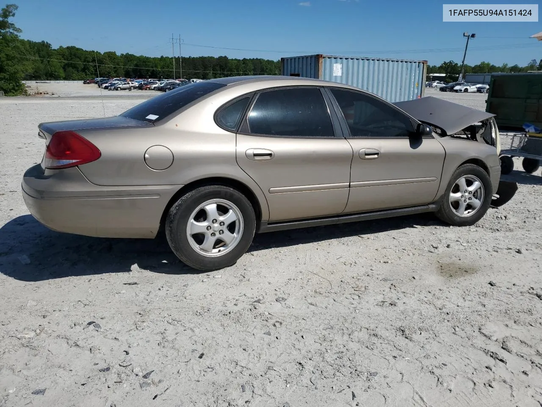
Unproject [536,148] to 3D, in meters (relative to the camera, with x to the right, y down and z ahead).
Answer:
(4.78, -1.00, 8.23)

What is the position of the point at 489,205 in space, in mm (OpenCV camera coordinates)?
(2607, 28, 5449)

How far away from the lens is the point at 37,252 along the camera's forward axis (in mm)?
4312

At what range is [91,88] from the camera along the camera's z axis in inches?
2950

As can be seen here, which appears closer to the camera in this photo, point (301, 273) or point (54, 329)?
point (54, 329)

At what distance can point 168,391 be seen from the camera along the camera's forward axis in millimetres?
2496

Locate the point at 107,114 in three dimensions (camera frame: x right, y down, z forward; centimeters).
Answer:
(-798, -436, 2231)

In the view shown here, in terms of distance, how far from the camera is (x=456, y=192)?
5.29 m

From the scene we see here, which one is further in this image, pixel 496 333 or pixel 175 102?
pixel 175 102

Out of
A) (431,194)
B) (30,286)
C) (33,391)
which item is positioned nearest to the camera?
(33,391)

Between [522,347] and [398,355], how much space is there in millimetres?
849

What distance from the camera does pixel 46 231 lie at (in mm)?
4824

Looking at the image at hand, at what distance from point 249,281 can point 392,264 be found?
1.39m

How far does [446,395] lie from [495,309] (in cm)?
123

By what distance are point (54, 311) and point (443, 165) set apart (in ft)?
13.2

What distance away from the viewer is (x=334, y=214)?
4.52 metres

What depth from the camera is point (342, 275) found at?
13.2 feet

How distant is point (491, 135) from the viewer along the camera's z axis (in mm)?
5727

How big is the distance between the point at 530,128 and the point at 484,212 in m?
4.02

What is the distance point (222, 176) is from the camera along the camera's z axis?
3824mm

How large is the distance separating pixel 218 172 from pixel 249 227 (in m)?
0.58

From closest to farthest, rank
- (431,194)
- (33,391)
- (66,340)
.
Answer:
(33,391) → (66,340) → (431,194)

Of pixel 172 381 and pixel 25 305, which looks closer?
pixel 172 381
